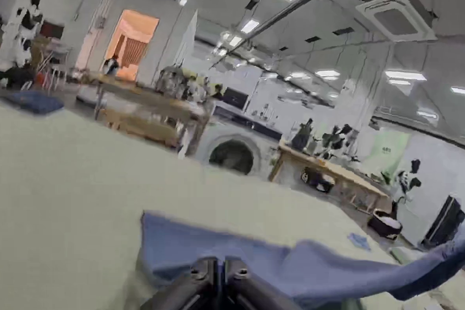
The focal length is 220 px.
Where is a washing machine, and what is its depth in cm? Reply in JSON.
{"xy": [237, 143], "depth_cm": 171.3}
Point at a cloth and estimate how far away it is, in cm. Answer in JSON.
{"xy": [272, 263], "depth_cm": 51.1}
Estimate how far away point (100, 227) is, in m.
0.409
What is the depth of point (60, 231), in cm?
34.0
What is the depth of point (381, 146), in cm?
469.2
